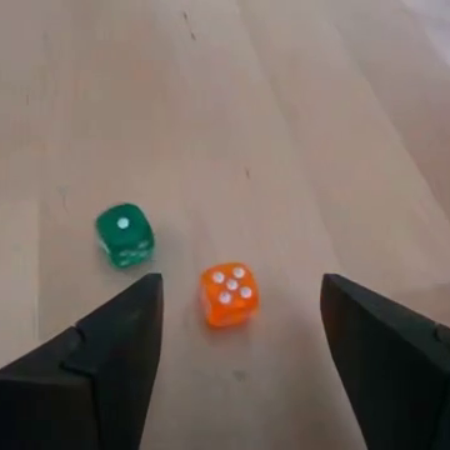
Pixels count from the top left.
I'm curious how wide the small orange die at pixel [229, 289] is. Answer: 1.7 centimetres
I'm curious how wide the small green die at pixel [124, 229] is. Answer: 1.5 centimetres
